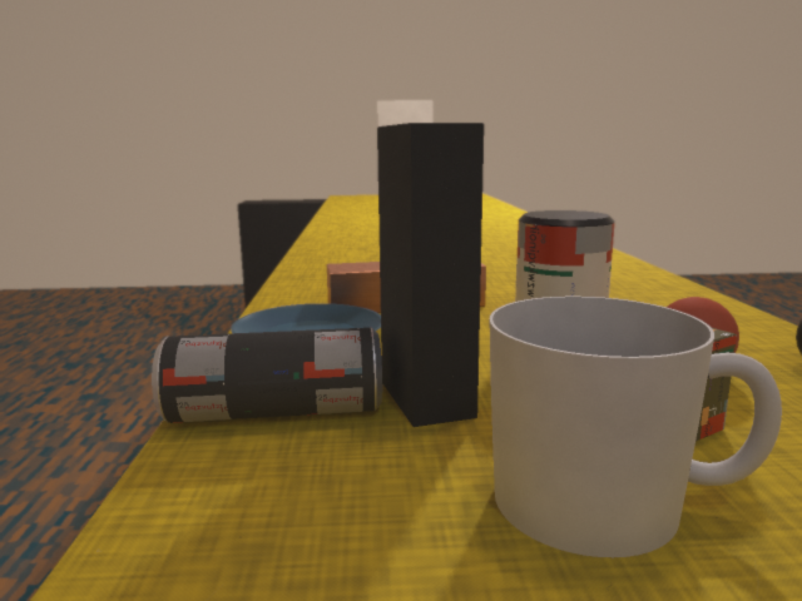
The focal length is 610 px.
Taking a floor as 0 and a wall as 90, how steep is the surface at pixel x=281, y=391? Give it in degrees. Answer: 87°
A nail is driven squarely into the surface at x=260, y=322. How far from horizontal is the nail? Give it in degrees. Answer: 65°
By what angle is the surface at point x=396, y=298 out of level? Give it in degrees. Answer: 90°
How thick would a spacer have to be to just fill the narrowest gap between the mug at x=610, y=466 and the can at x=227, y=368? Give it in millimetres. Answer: 87 millimeters
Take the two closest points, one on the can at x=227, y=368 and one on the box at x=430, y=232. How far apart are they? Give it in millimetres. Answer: 7 millimeters
